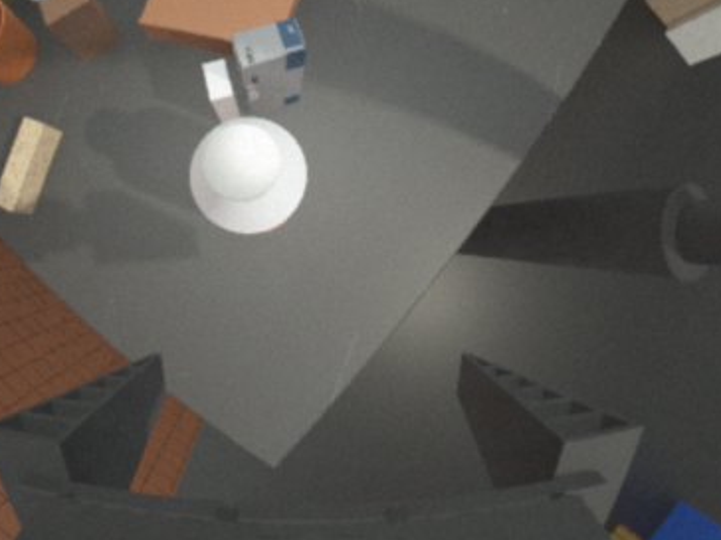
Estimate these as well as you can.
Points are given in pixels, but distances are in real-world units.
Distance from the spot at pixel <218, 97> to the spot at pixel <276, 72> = 3.5cm
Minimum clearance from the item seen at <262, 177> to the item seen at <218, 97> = 2.1cm
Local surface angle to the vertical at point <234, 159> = 90°
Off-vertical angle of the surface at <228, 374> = 90°
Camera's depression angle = 79°
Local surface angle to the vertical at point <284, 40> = 90°
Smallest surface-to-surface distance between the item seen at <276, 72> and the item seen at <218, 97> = 0.6cm
